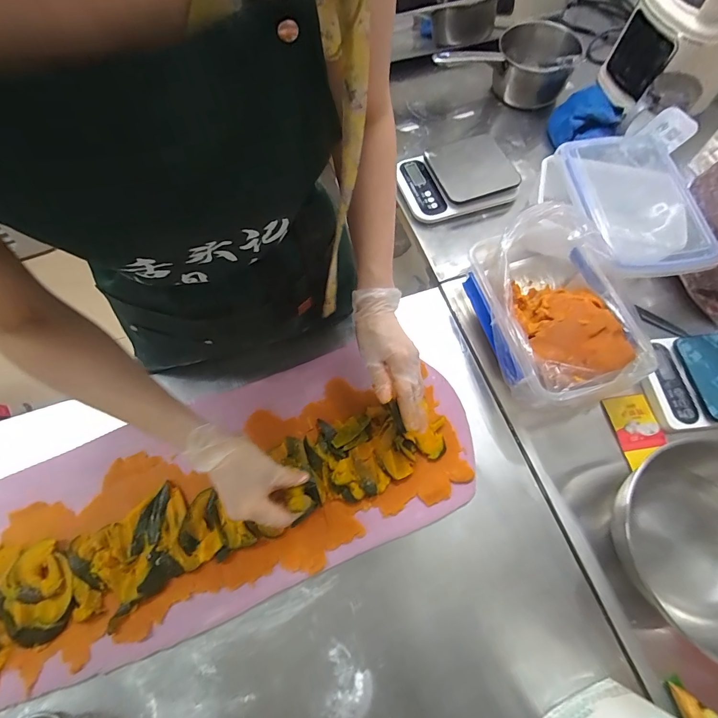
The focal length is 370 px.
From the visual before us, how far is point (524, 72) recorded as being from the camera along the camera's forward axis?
2.393 ft

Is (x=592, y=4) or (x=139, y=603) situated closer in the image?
(x=139, y=603)

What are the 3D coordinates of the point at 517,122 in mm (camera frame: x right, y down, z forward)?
(334, -500, 789)

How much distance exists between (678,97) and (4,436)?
1289mm

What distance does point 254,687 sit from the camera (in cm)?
41.9

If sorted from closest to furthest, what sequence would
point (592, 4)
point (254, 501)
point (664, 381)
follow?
1. point (254, 501)
2. point (664, 381)
3. point (592, 4)

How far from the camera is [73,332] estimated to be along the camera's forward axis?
367 mm

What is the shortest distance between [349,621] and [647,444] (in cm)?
45.9

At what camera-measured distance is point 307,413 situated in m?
0.536

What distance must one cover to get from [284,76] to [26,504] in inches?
23.71

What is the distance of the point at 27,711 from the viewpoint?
16.29 inches

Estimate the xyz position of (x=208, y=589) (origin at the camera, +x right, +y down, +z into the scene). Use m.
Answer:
(-0.182, 0.279, 0.452)

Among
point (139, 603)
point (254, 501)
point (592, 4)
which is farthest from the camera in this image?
point (592, 4)

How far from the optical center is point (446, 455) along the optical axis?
1.669 ft

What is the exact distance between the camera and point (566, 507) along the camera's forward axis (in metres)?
0.477

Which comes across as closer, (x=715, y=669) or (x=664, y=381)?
(x=715, y=669)

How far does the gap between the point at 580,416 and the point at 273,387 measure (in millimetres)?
445

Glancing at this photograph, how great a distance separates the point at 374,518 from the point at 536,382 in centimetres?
26.7

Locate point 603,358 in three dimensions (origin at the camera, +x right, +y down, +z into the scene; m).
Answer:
(0.308, 0.000, 0.469)

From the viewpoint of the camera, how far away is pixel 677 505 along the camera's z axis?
47.9cm

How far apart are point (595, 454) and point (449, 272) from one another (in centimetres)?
34.6

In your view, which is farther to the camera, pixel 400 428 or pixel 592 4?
pixel 592 4

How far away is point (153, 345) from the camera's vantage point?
49.5 centimetres
